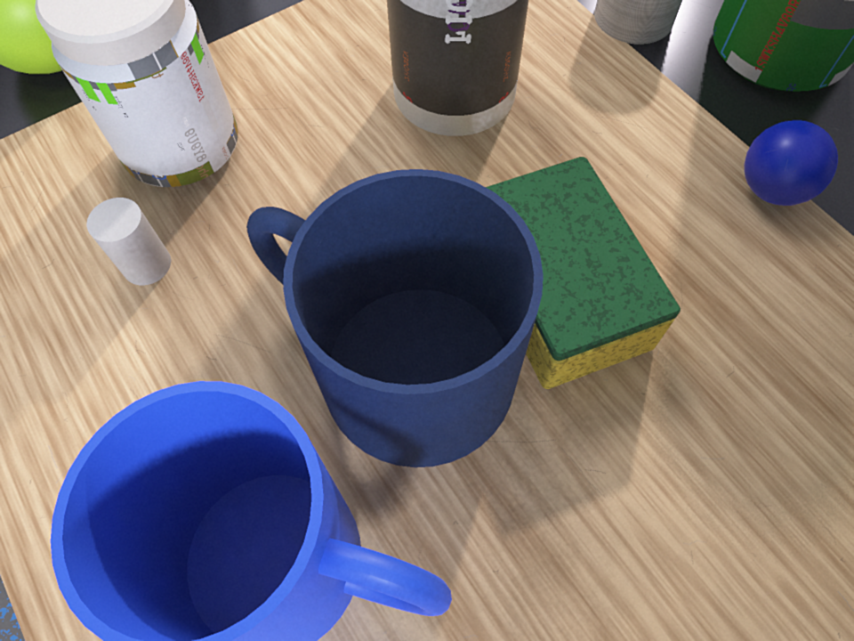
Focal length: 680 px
**Estimate how far the mug located at x=216, y=527 lies from the cylinder located at x=129, y=240 in the physical scene. [centimeters] A rough figure will do.**
13 centimeters

**Which of the two, the spot at pixel x=183, y=426 or the sponge located at x=586, y=275, is further from the camera?**
the sponge located at x=586, y=275

**I'm checking: the mug located at x=216, y=527 further than 60 centimeters from the camera?**
no

**Can you tell me whether the spot at pixel x=245, y=288 or the spot at pixel x=478, y=229 is closer to the camera?**
the spot at pixel x=478, y=229

